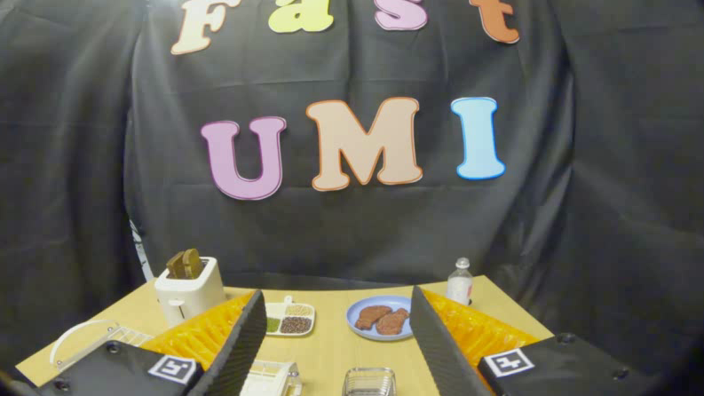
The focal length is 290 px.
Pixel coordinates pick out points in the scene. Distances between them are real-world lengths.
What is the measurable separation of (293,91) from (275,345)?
844mm

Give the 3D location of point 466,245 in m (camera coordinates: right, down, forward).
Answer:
(0.387, 0.187, 0.921)

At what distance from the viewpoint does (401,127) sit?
0.885 metres

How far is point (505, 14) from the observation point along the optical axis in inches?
31.56

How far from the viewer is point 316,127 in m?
0.888

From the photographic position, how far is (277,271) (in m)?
0.977

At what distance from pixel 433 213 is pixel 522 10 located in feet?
3.350

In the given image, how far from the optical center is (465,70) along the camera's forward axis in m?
0.852

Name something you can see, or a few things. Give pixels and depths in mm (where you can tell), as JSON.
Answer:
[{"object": "wooden table", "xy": [324, 357], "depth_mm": 542}, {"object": "small wire basket", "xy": [368, 394]}, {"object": "small bottle", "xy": [460, 281], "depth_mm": 606}, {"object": "blue plate", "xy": [379, 318], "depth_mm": 668}, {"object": "white curved handle", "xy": [59, 341]}, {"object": "white toaster", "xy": [188, 290], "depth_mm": 538}]

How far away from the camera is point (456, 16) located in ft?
2.646

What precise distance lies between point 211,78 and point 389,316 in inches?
40.15

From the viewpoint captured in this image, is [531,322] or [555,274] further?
[555,274]

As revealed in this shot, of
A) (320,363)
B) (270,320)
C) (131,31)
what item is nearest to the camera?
(320,363)

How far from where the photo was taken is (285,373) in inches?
15.33

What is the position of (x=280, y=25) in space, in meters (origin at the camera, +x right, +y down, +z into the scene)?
(-0.244, -0.691, 0.828)

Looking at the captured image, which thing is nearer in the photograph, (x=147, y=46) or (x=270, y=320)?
(x=270, y=320)

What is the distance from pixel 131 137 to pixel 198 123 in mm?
344

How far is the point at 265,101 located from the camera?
874 millimetres
